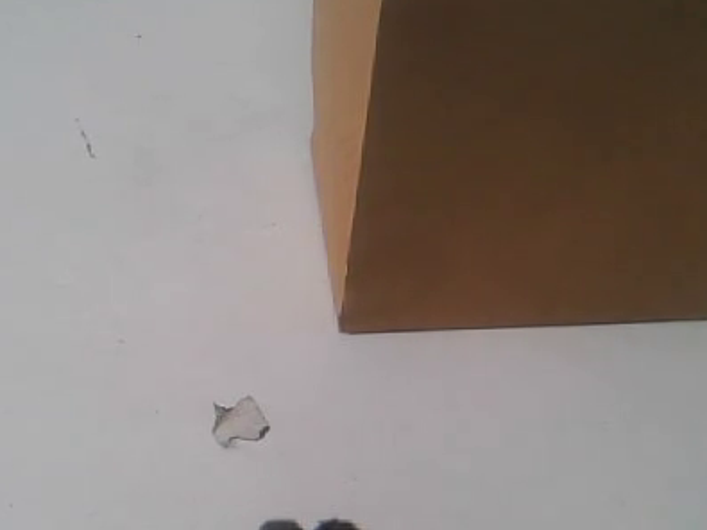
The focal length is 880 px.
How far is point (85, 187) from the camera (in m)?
0.469
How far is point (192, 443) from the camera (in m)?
0.330
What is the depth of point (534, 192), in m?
0.320
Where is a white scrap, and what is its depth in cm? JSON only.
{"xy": [240, 419], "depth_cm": 33.9}
